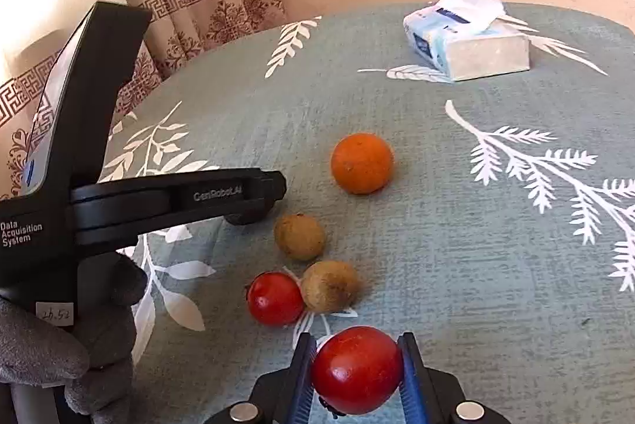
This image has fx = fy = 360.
is the orange thinner than 0.9 inches across
Yes or no?
No.
What's the distance from my viewpoint to the orange (inches)? Number only.
8.3
what's the real distance the red tomato at pixel (357, 370) to the orange at pixel (361, 163)
I need it in inches. Number only.
5.6
